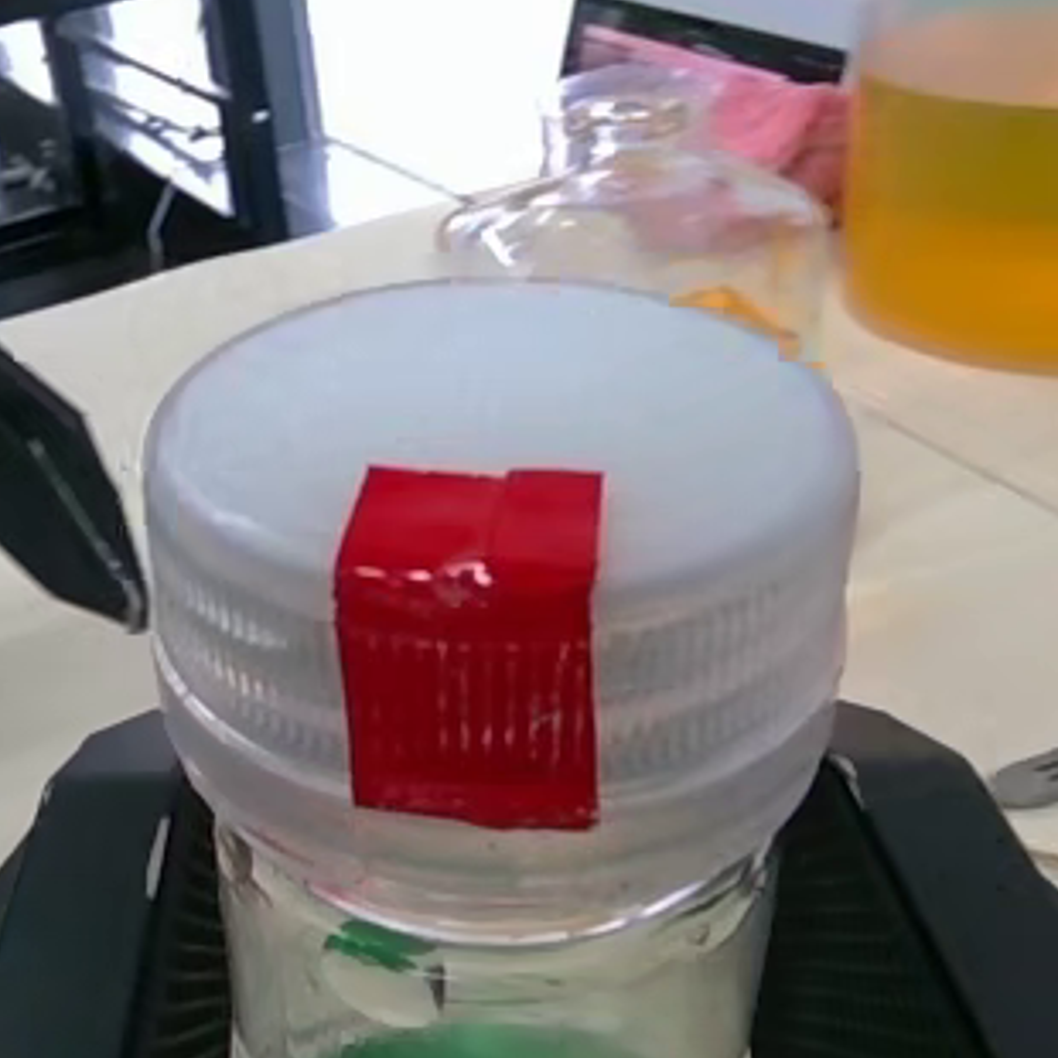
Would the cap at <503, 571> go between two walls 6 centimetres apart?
yes
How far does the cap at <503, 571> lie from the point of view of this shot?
approx. 5.8 centimetres
